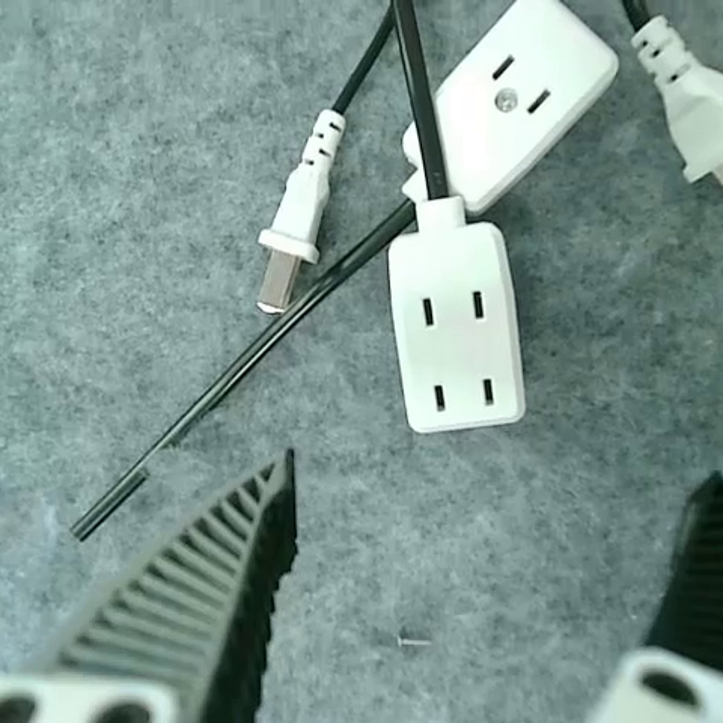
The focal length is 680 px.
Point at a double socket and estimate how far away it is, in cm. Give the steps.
Location: (455, 327)
Opposite edges: (440, 200), (468, 427)
Size in pixels = sqrt((468 - 440)**2 + (427 - 200)**2) = 229 px
Actual size ~ 5.6 cm
Depth = focal length * actual size / size in pixels = 680 * 5.6 / 229 = 16.6 cm
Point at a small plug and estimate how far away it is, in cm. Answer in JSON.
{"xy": [294, 249], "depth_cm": 17.4}
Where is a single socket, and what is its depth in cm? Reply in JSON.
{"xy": [515, 98], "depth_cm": 16.5}
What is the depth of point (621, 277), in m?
0.18
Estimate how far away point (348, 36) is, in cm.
18.9
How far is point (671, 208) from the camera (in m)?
0.18
